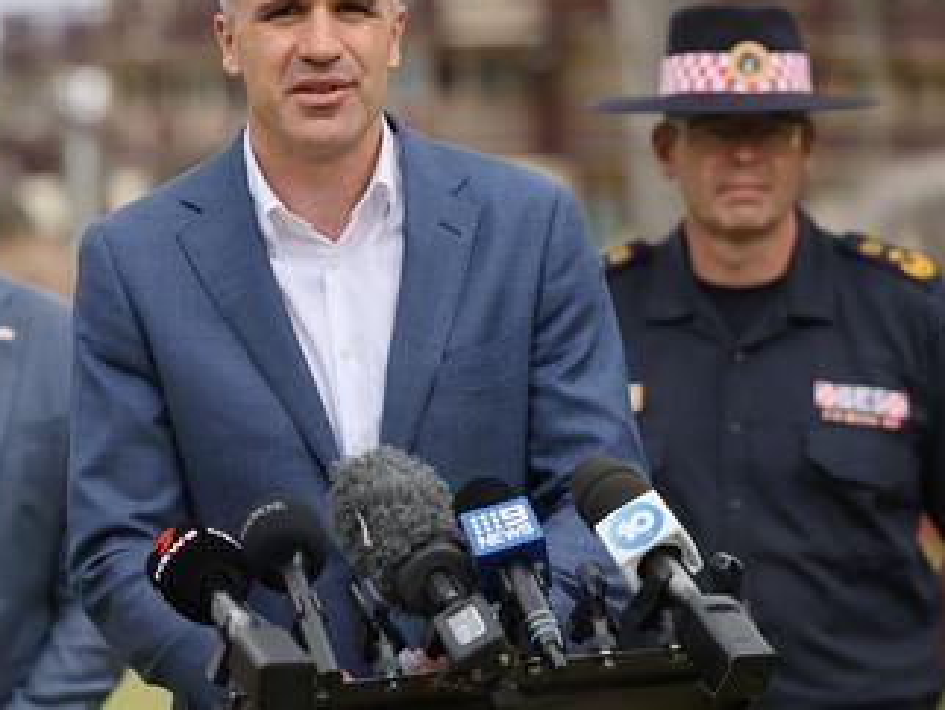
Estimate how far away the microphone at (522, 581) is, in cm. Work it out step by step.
Opposite edges: (478, 480), (563, 666)
Real size across the view ≈ 20.7 cm
Size in the image = sqrt((563 - 478)^2 + (666 - 480)^2) = 205 px
Focal length ≈ 3070 px
Distance from the camera = focal length * real size / size in the image = 3070 * 20.7 / 205 = 310.0 cm
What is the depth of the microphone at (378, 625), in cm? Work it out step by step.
Opposite edges: (361, 578), (391, 676)
Real size across the view ≈ 10.7 cm
Size in the image = sqrt((391 - 361)^2 + (676 - 578)^2) = 102 px
Distance from the camera = focal length * real size / size in the image = 3070 * 10.7 / 102 = 322.0 cm
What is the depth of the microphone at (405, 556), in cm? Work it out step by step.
Opposite edges: (370, 448), (454, 668)
Real size across the view ≈ 23.7 cm
Size in the image = sqrt((454 - 370)^2 + (668 - 448)^2) = 235 px
Distance from the camera = focal length * real size / size in the image = 3070 * 23.7 / 235 = 309.6 cm
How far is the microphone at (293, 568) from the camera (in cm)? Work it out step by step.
Opposite edges: (250, 513), (340, 670)
Real size across the view ≈ 18.9 cm
Size in the image = sqrt((340 - 250)^2 + (670 - 513)^2) = 181 px
Distance from the camera = focal length * real size / size in the image = 3070 * 18.9 / 181 = 320.6 cm
